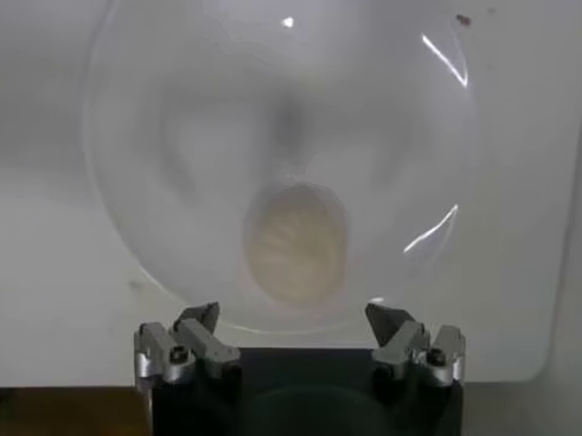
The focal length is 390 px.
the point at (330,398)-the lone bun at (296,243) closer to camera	The point at (330,398).
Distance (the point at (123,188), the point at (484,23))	36 cm.
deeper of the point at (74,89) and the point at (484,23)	The point at (484,23).
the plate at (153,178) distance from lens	30 cm.
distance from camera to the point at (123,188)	29 cm.
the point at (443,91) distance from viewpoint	35 cm.
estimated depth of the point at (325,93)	33 cm.
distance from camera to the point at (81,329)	29 cm.
